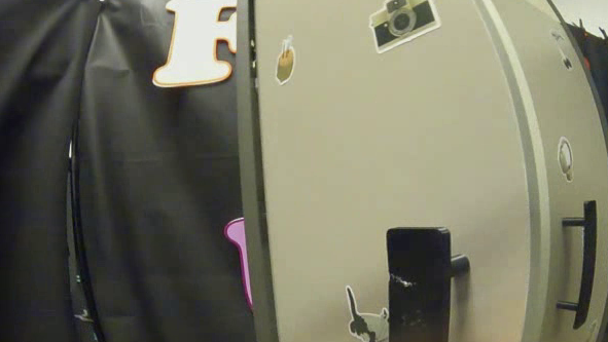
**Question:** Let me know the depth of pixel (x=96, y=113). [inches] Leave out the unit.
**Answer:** 25.4

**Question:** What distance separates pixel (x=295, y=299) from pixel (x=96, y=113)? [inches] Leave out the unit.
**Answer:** 26.2

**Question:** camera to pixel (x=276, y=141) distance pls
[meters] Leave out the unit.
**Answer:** 0.312

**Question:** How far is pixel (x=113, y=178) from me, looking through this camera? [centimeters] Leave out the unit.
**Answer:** 63.9

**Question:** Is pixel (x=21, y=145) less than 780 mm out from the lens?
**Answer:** Yep

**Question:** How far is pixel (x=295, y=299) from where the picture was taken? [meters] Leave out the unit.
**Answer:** 0.276

